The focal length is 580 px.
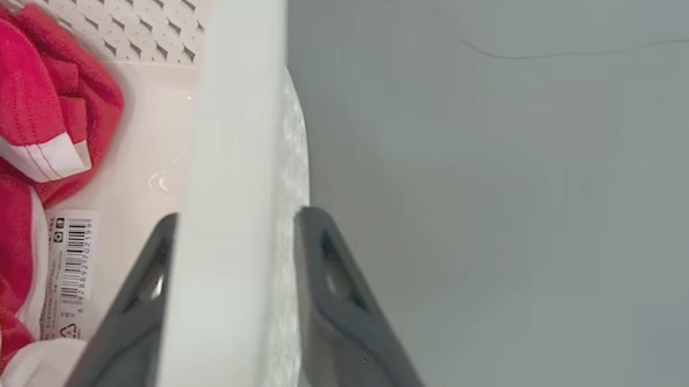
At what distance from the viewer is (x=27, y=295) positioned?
0.615 feet

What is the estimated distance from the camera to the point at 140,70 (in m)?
0.196

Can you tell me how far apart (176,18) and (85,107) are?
0.051 m

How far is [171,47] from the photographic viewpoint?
18.2 centimetres

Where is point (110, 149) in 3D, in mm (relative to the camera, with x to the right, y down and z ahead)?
(-86, -16, 202)

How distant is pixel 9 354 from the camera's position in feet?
0.566

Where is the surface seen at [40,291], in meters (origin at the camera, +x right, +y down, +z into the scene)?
(-0.106, 0.036, 0.191)

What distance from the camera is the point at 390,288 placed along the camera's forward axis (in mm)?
224

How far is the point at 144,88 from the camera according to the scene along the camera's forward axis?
7.88 inches

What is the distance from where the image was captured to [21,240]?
0.188 metres

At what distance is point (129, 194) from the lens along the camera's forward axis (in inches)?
8.03

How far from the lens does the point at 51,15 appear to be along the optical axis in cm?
17.5

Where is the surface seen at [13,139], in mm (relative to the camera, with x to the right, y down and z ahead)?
(-111, -17, 176)
